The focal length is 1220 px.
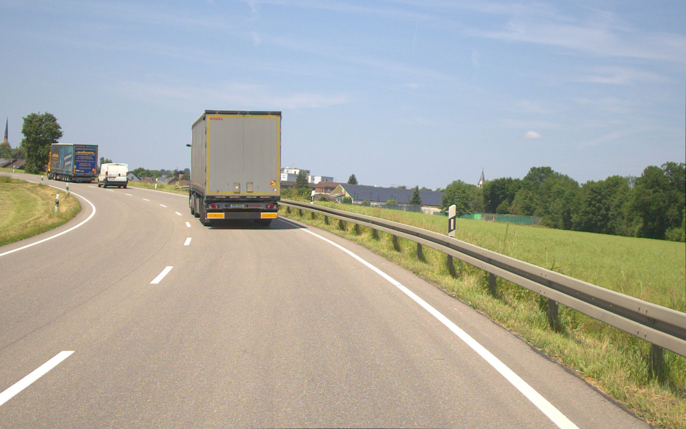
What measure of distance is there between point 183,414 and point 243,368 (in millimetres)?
2104

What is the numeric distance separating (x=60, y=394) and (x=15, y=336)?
360 cm

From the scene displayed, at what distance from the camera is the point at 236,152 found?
40.1 metres

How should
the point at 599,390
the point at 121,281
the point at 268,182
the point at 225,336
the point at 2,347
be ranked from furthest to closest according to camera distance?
the point at 268,182
the point at 121,281
the point at 225,336
the point at 2,347
the point at 599,390

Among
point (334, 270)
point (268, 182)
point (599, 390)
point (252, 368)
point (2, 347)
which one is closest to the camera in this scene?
point (599, 390)

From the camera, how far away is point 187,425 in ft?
25.7

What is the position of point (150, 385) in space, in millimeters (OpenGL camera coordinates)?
(-1479, -1352, -9520)

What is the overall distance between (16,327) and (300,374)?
440 centimetres

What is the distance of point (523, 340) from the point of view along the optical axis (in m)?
12.3

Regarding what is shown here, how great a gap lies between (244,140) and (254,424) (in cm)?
3252

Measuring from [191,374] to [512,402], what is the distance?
2.75 m

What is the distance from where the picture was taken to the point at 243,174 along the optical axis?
132ft

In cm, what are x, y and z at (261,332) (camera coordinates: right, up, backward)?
(-84, -130, -1303)

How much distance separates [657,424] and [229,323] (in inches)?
261

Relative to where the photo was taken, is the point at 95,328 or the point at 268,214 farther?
the point at 268,214

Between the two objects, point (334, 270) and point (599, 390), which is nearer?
point (599, 390)

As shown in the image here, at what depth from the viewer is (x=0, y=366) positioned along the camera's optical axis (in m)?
10.5

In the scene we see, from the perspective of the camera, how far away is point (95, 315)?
1465 cm

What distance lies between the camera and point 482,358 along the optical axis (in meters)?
11.0

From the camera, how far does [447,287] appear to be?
18.5 metres

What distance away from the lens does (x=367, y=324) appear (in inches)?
542

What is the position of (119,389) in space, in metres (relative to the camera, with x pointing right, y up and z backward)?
(-1.68, -1.35, -9.29)
